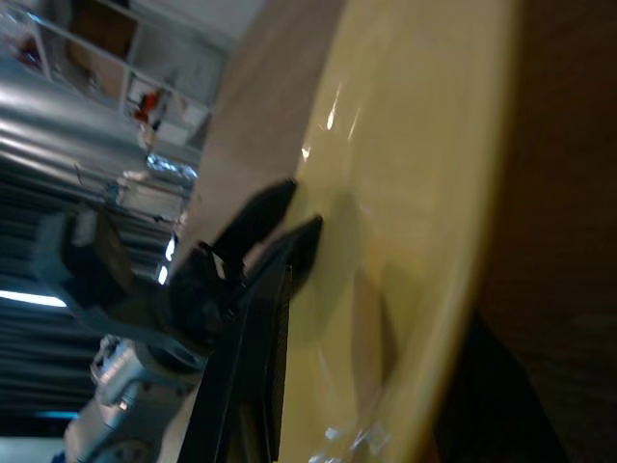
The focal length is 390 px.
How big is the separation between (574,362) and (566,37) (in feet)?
0.307

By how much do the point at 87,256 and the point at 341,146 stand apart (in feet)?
0.427

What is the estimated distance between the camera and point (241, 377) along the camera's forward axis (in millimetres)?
68

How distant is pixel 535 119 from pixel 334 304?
0.100m

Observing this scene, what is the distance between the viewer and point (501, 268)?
0.383 feet

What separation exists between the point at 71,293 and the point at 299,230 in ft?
0.352

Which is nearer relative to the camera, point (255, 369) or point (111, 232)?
point (255, 369)

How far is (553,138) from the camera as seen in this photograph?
113 mm

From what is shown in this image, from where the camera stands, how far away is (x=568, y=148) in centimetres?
10.8

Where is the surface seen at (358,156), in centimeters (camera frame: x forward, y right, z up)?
(18.4, 2.4, 3.2)

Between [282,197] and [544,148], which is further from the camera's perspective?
[282,197]

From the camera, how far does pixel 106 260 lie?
0.182 m

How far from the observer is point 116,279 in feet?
0.610

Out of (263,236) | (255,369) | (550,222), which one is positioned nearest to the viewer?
(255,369)

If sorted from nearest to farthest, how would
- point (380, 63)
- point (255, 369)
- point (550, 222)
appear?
point (255, 369)
point (550, 222)
point (380, 63)

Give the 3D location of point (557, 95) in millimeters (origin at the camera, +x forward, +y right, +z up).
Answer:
(115, 74, 38)

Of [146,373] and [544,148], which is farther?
[146,373]

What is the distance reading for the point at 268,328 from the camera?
0.076 meters

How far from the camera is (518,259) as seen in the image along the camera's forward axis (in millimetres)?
113

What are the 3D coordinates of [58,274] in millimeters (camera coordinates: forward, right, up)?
(169, -109, -21)

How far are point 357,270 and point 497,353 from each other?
8.0 centimetres

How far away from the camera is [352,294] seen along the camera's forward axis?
155 mm

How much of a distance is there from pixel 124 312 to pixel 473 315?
172 millimetres
